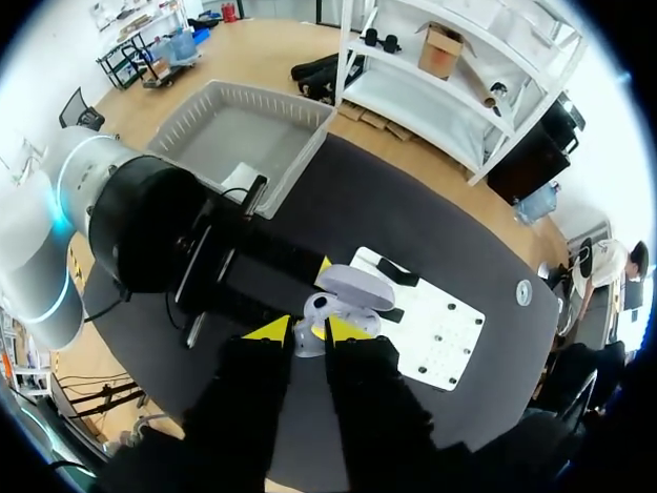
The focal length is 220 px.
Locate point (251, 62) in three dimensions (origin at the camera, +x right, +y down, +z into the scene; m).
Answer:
(-0.765, -1.907, 1.608)

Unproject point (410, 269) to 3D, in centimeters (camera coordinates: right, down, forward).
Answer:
(14.2, 4.1, 36.7)

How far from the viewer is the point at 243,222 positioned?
0.466 feet

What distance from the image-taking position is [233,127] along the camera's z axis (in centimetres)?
42.5

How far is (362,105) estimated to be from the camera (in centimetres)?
132.4

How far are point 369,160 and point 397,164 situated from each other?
1035 mm

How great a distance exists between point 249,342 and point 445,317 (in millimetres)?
361

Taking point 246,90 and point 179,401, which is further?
point 246,90

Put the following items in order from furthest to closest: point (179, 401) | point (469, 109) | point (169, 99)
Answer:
point (169, 99) → point (469, 109) → point (179, 401)

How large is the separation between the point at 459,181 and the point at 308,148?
4.711 feet

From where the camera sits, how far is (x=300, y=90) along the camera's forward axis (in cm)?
139.1

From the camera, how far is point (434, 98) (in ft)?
4.493

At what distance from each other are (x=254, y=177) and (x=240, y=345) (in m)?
0.369

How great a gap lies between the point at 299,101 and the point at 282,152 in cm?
11.3

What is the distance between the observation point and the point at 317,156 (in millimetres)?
413

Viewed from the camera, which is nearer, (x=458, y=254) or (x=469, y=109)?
(x=458, y=254)

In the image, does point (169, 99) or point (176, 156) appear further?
point (169, 99)

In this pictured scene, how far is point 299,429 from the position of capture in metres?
0.277

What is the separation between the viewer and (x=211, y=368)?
291 millimetres

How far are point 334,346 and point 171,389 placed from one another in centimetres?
40.0

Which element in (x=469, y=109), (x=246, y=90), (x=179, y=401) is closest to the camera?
(x=179, y=401)

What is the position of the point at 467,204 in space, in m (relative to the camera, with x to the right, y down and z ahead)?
(0.954, -0.277, 1.290)

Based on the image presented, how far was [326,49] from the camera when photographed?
174.5 cm
